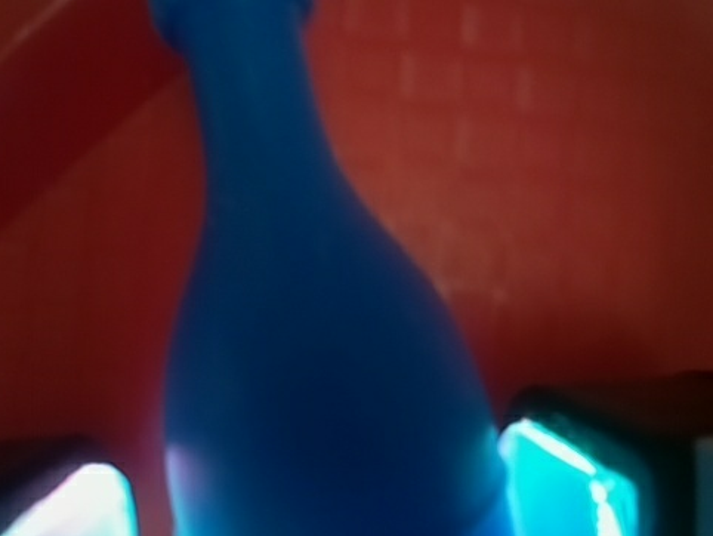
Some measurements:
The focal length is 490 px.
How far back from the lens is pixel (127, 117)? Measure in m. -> 0.082 metres
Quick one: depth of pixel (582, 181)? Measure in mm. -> 96 millimetres
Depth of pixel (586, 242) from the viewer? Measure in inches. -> 3.8 inches
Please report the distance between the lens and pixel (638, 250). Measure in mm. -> 97 millimetres
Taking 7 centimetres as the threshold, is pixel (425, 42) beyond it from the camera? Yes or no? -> Yes
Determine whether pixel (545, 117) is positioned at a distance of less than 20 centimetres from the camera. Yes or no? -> Yes
